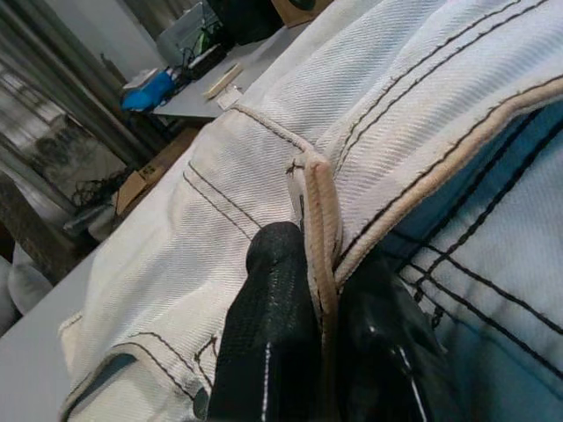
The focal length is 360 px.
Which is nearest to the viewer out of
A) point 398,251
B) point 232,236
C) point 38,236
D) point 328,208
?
point 328,208

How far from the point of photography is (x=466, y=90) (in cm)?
6.9

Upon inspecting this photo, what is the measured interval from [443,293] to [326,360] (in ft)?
0.10

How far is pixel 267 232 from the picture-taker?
0.06 meters

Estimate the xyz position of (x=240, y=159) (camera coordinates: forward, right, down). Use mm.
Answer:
(120, -14, -18)

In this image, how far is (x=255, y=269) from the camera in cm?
6.7

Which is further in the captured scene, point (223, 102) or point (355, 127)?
point (223, 102)

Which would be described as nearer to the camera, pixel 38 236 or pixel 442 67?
pixel 442 67

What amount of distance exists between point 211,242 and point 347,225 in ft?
0.20

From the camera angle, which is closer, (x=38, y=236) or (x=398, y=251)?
(x=398, y=251)

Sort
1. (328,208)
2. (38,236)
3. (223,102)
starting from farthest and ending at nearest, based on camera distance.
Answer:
(38,236) → (223,102) → (328,208)

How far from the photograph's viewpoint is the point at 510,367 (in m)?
0.06

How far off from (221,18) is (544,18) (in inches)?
44.97

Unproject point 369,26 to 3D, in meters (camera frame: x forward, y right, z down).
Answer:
(0.106, 0.026, -0.056)

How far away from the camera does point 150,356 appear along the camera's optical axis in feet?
0.33

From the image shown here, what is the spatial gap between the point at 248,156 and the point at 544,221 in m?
0.08

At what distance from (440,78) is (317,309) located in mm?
55

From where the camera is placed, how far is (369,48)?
0.10 metres

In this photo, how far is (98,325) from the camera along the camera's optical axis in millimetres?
131

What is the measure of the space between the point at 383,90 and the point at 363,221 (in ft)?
0.13

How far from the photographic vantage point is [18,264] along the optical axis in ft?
3.57

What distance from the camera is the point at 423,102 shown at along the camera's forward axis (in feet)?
0.24

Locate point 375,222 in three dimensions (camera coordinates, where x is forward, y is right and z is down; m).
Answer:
(0.071, 0.019, 0.002)
